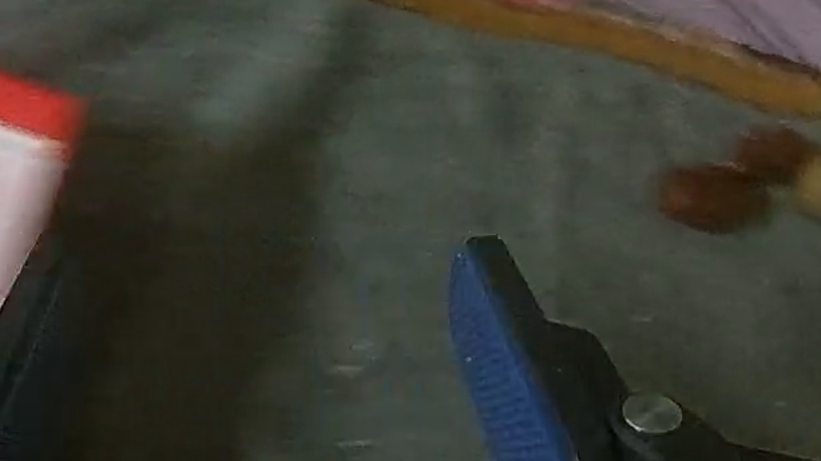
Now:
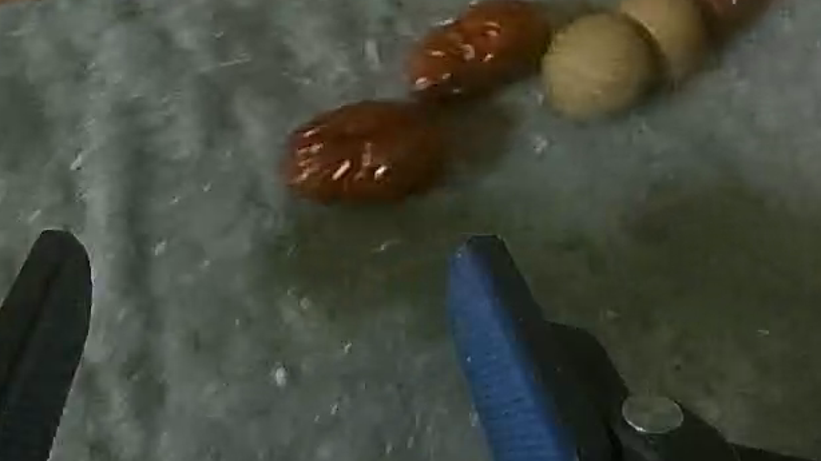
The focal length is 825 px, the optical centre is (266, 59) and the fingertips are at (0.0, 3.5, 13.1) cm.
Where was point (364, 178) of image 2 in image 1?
[693, 213]
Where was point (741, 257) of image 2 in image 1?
out of view
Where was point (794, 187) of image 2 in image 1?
out of view
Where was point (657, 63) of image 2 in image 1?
out of view
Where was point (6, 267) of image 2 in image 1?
[486, 209]
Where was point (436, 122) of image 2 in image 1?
[735, 192]
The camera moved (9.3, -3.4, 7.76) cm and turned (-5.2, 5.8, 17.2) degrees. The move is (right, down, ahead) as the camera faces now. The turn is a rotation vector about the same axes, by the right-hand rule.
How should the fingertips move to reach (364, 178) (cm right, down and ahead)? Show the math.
Same point in image 1: (693, 213)
Lens distortion: too large to triangulate
Depth by eye ≈ 15.2 cm
Right of the camera = (x - centre x) · depth / focal length = (364 - 266) · 15.2 / 825 = 1.8 cm
Down from the camera = (y - centre y) · depth / focal length = (178 - 59) · 15.2 / 825 = 2.2 cm
Offset = (right, down, depth) - fingertips = (1.8, 2.2, 15.2) - (0.0, 3.5, 13.1) = (1.8, -1.3, 2.1) cm
Between the fingers? no
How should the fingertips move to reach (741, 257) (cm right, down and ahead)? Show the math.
Same point in image 1: out of view, so can't triangulate
Depth by eye ≈ 15.7 cm
Right of the camera ≈ 10.5 cm
Down from the camera ≈ 4.4 cm
Offset = (right, down, depth) - fingertips = (10.5, 4.4, 15.7) - (0.0, 3.5, 13.1) = (10.5, 0.9, 2.6) cm
Between the fingers? no
